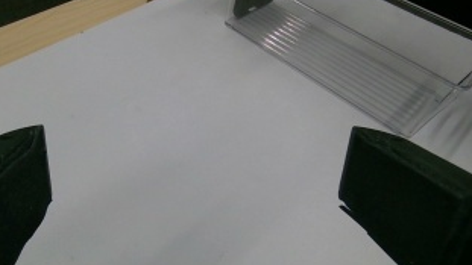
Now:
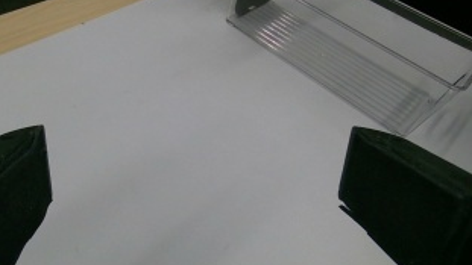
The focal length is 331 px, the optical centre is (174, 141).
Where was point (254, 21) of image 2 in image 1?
[253, 23]
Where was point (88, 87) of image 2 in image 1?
[86, 95]
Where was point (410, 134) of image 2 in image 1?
[415, 134]
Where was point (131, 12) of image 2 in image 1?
[130, 19]
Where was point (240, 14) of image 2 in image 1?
[239, 16]
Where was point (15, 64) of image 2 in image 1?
[16, 75]
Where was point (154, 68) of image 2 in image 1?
[151, 75]
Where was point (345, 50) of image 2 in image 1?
[344, 51]
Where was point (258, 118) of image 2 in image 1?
[257, 123]
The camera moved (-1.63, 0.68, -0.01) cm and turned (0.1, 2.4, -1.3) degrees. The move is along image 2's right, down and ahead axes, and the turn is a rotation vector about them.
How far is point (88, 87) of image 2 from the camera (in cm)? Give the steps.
Same point in image 1: (86, 95)
Lens distortion: small
With the camera's turn undone = (86, 95) rotated by (-0.1, -2.4, 1.3) degrees = (72, 93)
Shift in x = 72 - 88 = -16 px
Pixels from centre = 72 - 174 = -102 px
Depth = (focal length * move right - pixels from centre * move ahead) / shift = (331 * (-1.63) - (-102) * (-0.01)) / (-16) = (-539.53 - 1.02) / (-16) = -540.55 / (-16) = 33.8 cm
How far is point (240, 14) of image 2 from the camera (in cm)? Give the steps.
Same point in image 1: (239, 16)
Lens distortion: small
With the camera's turn undone = (239, 16) rotated by (-0.1, -2.4, 1.3) degrees = (227, 19)
Shift in x = 227 - 240 = -13 px
Pixels from centre = 227 - 174 = 53 px
Depth = (focal length * move right - pixels from centre * move ahead) / shift = (331 * (-1.63) - 53 * (-0.01)) / (-13) = (-539.53 - (-0.53)) / (-13) = -539 / (-13) = 41.5 cm
